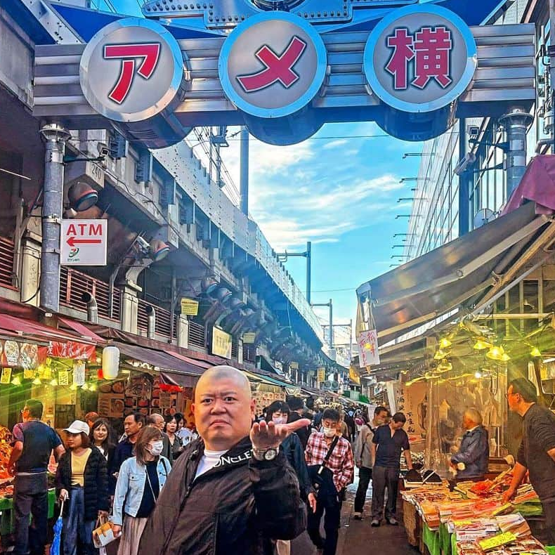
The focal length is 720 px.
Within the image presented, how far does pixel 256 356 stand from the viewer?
4460 cm

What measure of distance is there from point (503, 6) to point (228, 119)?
19.4 ft

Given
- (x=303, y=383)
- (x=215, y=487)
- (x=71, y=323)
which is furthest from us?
(x=303, y=383)

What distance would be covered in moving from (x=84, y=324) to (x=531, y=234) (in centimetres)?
1210

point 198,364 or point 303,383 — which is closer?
point 198,364

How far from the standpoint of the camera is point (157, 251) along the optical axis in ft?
67.7

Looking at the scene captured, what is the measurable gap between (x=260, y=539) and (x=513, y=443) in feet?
32.2

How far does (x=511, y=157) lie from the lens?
528 inches

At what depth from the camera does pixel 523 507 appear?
7762 millimetres

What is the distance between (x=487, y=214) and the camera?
17.2m

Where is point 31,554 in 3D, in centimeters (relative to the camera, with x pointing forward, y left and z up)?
(985, 326, -368)

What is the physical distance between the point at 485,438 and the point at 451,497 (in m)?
2.21

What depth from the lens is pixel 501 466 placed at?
12.3 meters

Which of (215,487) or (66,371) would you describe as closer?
(215,487)

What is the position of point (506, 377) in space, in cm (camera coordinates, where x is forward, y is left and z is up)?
(1342, -431, -188)

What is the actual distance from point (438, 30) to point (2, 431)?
34.7ft

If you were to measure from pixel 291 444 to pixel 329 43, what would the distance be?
317 inches

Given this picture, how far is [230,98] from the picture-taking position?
42.4ft

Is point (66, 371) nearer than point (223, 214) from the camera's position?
Yes

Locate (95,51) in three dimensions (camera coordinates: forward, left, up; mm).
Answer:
(13350, 3327, 4132)

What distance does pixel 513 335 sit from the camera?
11.3 m

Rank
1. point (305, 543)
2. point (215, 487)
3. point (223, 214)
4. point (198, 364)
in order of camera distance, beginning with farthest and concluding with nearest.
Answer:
point (223, 214) → point (198, 364) → point (305, 543) → point (215, 487)

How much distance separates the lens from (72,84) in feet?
43.2
